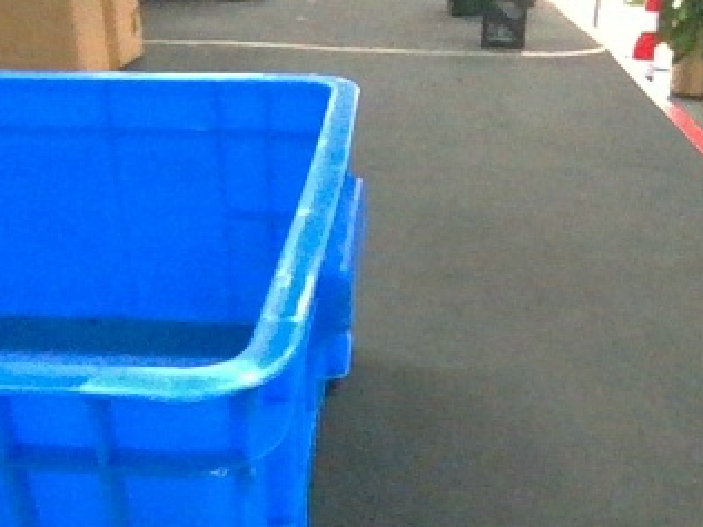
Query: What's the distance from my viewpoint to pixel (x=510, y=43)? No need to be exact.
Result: Around 1.57 metres
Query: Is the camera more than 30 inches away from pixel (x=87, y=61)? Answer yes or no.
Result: Yes
